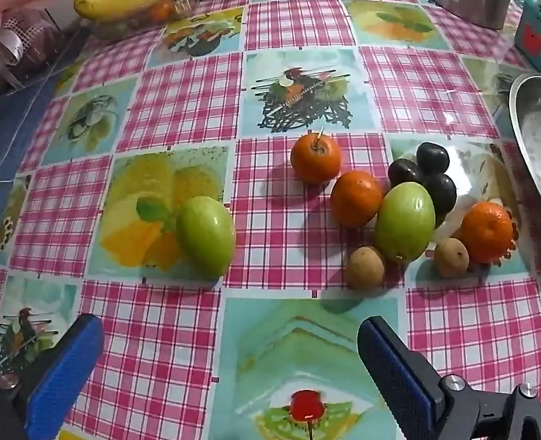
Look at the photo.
<question>Compute the depth of the spot at (392, 228) in camera coordinates.
A) 8.8 centimetres
B) 16.6 centimetres
C) 4.7 centimetres
D) 2.5 centimetres</question>
<answer>B</answer>
<question>what is distance of the spot at (190, 93) to the camera
A) 106.7 centimetres
B) 54.4 centimetres
C) 14.2 centimetres
D) 27.8 centimetres</question>
<answer>D</answer>
<question>Say how far the spot at (392, 228) is from the spot at (272, 125).
A) 7.8 centimetres
B) 13.3 centimetres
C) 22.6 centimetres
D) 4.6 centimetres</question>
<answer>B</answer>
<question>Could you work out the distance between the spot at (373, 232) and the spot at (43, 138)?
A) 20.5 centimetres
B) 133.0 centimetres
C) 38.2 centimetres
D) 71.3 centimetres</question>
<answer>C</answer>
<question>how far between the spot at (190, 93) and the spot at (427, 19)
A) 30.9 centimetres
B) 52.8 centimetres</question>
<answer>A</answer>
<question>Am I right that the spot at (272, 125) is closer to the camera than the spot at (43, 138), or not?
A) Yes
B) No</question>
<answer>A</answer>
